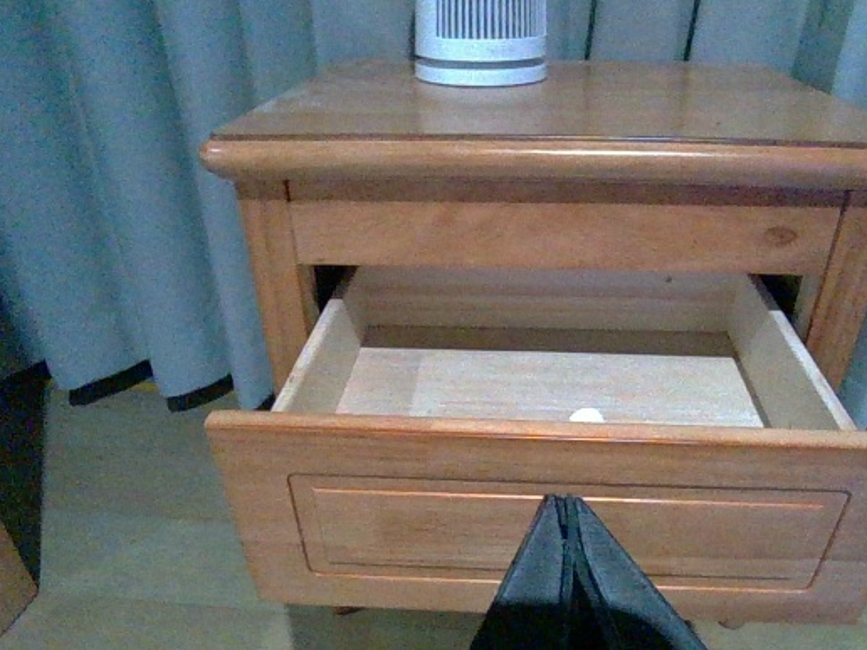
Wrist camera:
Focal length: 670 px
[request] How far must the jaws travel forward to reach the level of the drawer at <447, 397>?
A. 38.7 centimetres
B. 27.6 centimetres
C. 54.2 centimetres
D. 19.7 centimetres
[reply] A
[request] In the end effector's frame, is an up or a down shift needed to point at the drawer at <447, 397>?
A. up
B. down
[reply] B
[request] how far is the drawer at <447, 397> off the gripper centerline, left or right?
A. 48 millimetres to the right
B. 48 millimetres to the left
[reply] B
